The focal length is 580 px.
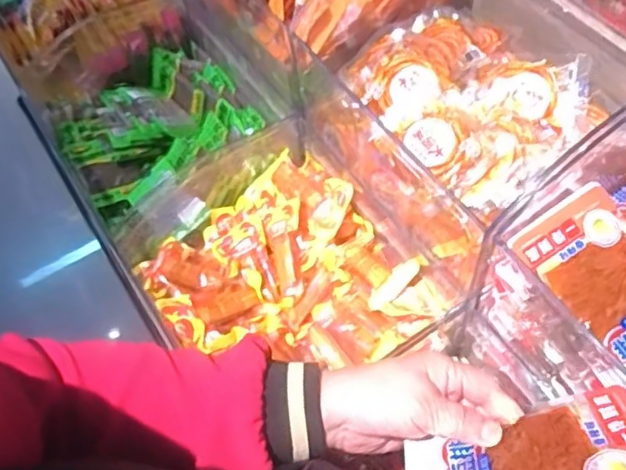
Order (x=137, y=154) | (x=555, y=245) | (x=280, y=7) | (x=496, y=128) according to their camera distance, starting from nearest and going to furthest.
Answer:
(x=555, y=245), (x=496, y=128), (x=280, y=7), (x=137, y=154)

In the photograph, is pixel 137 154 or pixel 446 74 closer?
pixel 446 74

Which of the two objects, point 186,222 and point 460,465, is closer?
point 460,465

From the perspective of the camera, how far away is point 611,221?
43.8 centimetres

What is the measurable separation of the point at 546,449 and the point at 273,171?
47.6 cm

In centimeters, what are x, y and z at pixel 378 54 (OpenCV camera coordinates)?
(7.2, -19.5, 63.1)

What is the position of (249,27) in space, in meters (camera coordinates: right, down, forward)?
(-0.071, -0.240, 0.698)

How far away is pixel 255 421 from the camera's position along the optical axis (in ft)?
1.152

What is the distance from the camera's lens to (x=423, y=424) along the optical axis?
0.343 m

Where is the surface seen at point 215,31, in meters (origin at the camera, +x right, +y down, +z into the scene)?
(-0.137, -0.294, 0.878)

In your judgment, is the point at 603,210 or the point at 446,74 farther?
the point at 446,74

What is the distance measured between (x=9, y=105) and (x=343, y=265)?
1.927 metres

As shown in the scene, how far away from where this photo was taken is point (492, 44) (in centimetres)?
62.6

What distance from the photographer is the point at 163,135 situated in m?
0.841

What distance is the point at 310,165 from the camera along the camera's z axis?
0.721m

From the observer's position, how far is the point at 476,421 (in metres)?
0.350

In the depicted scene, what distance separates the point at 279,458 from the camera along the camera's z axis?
15.21 inches

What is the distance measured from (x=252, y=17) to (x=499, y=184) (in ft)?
1.173

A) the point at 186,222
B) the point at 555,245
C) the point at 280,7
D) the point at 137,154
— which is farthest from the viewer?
the point at 137,154

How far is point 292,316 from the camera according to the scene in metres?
0.624

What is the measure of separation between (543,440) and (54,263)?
2.134 metres

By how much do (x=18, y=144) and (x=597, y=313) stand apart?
2.190 m

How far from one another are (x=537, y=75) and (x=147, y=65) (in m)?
0.598
